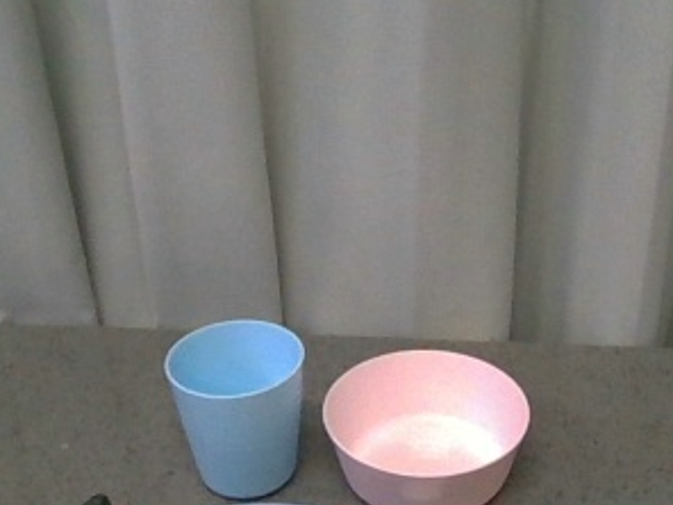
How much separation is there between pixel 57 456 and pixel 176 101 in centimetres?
23.8

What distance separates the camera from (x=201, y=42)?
581 millimetres

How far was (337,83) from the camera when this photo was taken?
0.598 m

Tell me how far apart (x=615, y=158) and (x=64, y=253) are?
402 mm

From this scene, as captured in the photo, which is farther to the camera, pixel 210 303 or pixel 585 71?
pixel 210 303

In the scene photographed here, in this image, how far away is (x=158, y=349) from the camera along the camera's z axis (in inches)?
26.62

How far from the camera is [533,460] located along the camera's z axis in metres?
0.543

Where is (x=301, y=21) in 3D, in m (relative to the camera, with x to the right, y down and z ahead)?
(-0.021, -0.145, 0.586)

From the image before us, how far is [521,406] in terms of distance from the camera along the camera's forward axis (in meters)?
0.521

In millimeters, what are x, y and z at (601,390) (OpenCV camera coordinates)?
(182, 95, 607)

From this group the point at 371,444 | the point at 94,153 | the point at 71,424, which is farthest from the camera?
the point at 94,153

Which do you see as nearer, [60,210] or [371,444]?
[371,444]

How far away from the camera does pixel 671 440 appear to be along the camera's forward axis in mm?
555

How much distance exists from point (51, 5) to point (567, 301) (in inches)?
16.24

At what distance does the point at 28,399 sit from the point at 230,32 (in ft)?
0.924

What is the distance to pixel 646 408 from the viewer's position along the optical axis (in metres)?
0.586

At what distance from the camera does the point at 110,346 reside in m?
0.683

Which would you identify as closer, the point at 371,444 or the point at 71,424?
the point at 371,444

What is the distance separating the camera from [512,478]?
531 mm

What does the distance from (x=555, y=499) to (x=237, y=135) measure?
31.0cm

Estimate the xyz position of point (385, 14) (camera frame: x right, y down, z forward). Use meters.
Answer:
(0.031, -0.145, 0.567)

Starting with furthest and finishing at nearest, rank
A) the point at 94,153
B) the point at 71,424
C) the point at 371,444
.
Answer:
the point at 94,153 > the point at 71,424 > the point at 371,444

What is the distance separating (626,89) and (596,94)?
0.020m
